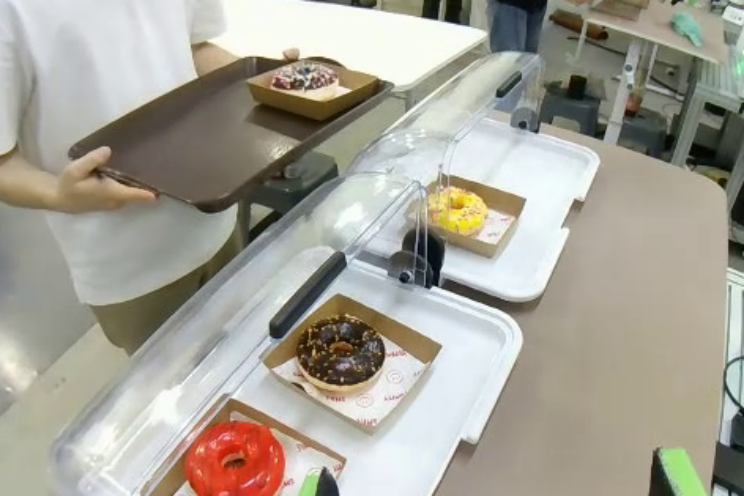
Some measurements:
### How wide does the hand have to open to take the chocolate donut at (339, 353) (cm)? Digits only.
8.8

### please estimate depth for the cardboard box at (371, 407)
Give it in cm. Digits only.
55.8

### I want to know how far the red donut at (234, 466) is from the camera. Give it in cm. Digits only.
46.8

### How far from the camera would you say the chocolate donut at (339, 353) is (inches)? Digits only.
22.9

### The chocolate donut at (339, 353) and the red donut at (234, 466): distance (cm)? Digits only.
16.6

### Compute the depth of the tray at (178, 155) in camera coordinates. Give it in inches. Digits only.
21.8

